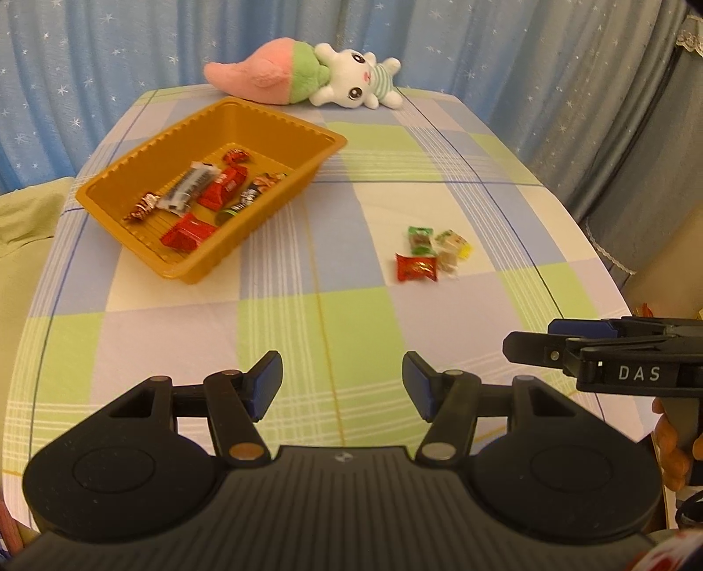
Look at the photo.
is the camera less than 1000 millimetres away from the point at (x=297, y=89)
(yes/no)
Yes.

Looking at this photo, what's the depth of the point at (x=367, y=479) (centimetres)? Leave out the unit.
5.3

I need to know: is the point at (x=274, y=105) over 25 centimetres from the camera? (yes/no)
Yes.

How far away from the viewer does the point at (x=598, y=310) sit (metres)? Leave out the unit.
0.351

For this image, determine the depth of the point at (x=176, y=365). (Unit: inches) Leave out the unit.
9.9

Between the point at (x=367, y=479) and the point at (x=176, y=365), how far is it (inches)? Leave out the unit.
9.8

